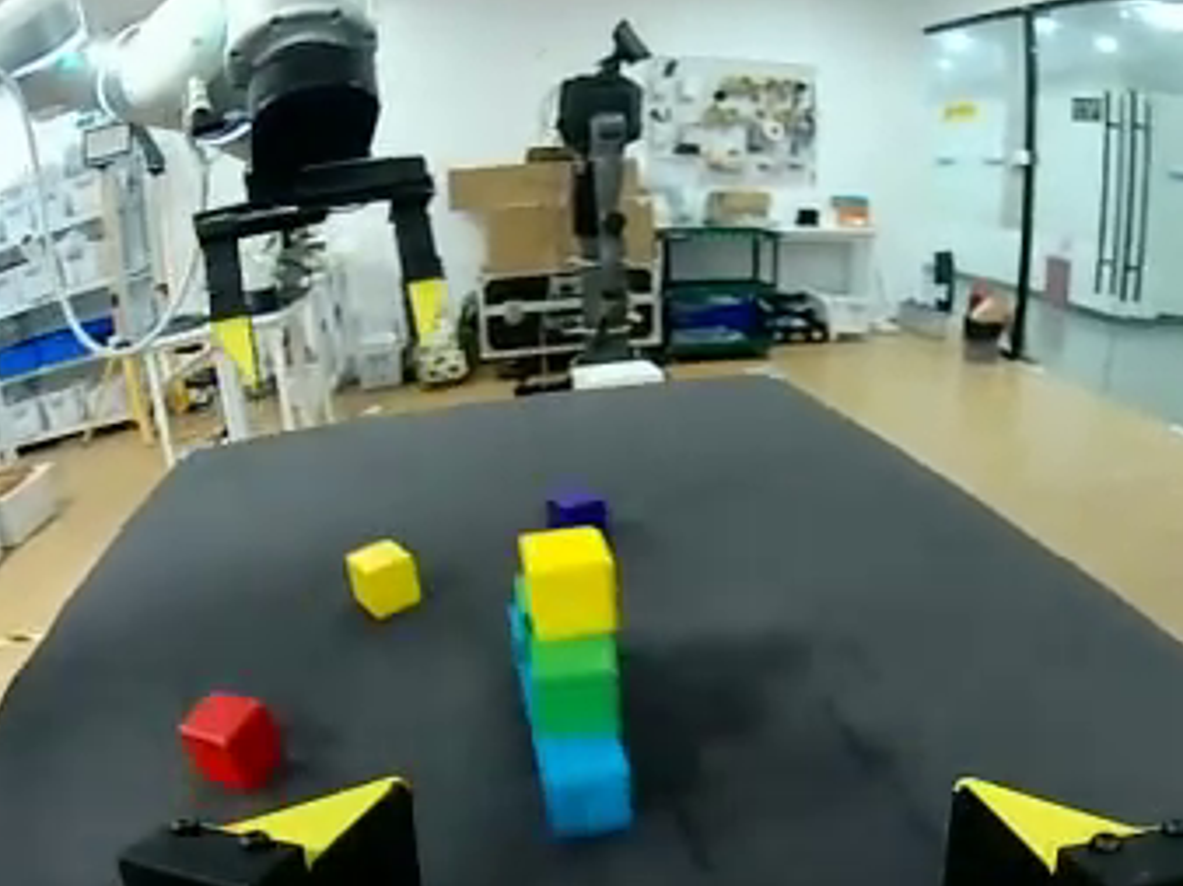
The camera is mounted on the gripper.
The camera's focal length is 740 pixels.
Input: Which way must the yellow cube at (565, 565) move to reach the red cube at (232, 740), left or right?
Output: left
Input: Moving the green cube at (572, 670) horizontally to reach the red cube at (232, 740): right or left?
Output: left
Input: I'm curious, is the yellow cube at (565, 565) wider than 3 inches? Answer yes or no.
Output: no
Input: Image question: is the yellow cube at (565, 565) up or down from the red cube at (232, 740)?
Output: up
